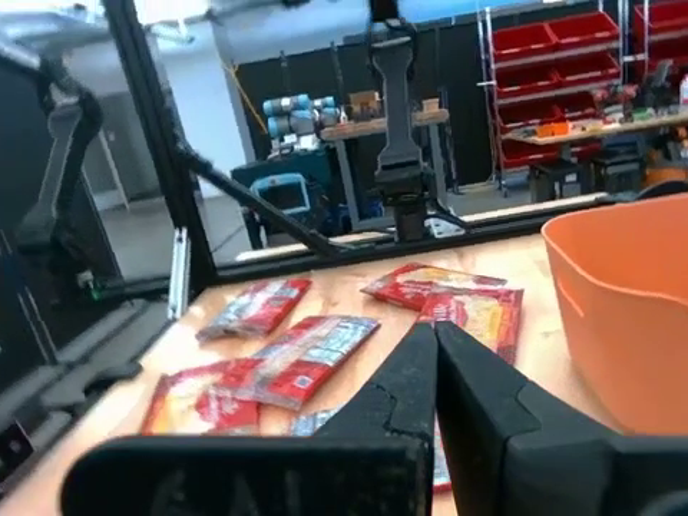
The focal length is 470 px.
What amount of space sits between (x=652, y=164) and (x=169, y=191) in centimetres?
301.8

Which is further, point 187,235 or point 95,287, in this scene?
point 95,287

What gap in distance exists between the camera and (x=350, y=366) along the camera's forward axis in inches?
18.28

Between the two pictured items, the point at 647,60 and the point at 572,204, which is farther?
the point at 647,60

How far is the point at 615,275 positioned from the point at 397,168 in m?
0.38

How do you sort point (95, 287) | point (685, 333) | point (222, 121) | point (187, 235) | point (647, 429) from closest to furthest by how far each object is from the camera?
point (685, 333) < point (647, 429) < point (187, 235) < point (95, 287) < point (222, 121)

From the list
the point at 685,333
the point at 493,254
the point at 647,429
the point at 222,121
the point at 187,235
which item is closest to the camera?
the point at 685,333

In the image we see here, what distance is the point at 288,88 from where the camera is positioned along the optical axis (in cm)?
408.2

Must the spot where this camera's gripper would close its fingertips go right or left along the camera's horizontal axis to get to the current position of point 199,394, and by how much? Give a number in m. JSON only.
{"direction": "left", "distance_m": 0.155}

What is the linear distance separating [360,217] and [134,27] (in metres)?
2.35

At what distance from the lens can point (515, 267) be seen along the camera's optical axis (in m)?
0.61

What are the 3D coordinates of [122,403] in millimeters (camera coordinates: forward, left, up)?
(492, 225, -149)

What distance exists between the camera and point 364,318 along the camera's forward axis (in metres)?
0.54

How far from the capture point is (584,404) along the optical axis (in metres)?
0.34

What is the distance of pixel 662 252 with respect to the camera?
0.39 metres

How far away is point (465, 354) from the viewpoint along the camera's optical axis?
8.3 cm

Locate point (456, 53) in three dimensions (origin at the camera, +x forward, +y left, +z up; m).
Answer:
(4.105, -1.022, 1.846)

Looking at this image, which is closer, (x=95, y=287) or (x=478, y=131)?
(x=95, y=287)

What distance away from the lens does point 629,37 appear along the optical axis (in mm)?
3674

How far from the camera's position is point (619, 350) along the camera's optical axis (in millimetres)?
272

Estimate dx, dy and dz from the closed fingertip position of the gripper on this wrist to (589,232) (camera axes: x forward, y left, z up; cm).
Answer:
(28.6, -19.9, 4.2)

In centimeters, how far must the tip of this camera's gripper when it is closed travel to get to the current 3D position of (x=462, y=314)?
38.3

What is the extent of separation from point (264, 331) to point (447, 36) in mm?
4217

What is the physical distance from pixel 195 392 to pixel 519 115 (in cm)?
404.6

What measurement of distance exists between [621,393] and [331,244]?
1.729 ft

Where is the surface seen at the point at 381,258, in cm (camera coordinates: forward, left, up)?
(75.1, -6.3, -0.1)

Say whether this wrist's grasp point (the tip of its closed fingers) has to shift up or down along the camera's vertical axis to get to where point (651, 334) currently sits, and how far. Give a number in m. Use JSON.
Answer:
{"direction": "down", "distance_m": 0.025}
